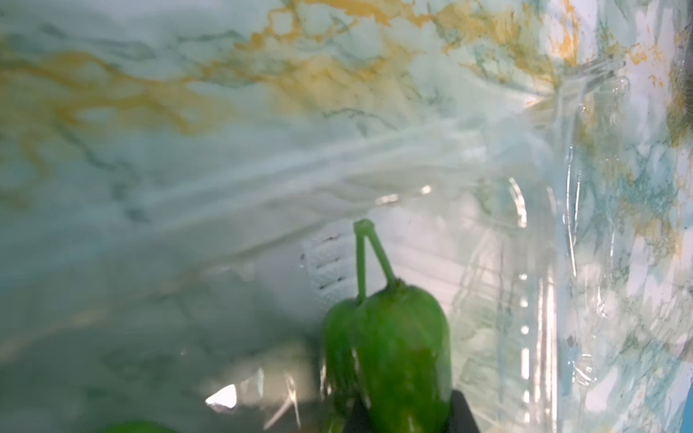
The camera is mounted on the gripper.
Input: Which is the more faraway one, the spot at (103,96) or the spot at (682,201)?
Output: The spot at (682,201)
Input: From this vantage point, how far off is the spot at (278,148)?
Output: ~0.097 meters
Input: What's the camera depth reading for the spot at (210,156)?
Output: ~0.089 meters
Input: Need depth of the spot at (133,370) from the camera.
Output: ~0.090 meters
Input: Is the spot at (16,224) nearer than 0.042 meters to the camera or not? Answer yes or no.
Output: No
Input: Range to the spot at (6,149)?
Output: ~0.072 meters
